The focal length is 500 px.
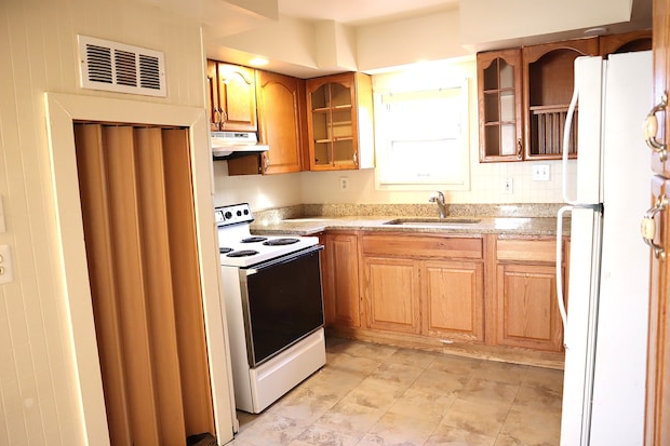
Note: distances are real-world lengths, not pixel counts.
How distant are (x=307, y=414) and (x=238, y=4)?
2164 mm

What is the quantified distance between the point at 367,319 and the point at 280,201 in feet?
4.42

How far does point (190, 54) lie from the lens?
7.74 ft

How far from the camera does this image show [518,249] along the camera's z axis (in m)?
3.25

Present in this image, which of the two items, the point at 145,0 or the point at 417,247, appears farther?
the point at 417,247

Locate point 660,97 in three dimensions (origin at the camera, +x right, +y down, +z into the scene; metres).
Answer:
(0.60, -0.23, 0.91)

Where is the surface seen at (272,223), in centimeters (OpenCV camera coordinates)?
(-53, 0, 425)

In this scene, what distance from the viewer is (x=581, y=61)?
192 cm

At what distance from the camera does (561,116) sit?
11.5 feet

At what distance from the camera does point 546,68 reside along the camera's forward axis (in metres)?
3.58

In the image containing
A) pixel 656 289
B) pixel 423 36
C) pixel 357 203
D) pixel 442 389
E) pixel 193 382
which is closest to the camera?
pixel 656 289

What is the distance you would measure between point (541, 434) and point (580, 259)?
3.45ft

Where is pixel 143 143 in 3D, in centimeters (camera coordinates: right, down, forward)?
(-86, -36, 223)

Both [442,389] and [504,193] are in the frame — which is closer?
[442,389]

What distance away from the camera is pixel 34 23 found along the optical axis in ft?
5.73

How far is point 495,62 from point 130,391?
10.2 ft

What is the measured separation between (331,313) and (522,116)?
205cm

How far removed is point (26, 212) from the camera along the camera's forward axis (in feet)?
5.73

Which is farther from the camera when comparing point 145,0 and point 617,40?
point 617,40

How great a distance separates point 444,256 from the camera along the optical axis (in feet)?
11.4

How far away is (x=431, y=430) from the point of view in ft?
8.51

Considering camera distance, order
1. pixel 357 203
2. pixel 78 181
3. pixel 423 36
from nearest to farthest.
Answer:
1. pixel 78 181
2. pixel 423 36
3. pixel 357 203

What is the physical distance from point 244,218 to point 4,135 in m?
2.11
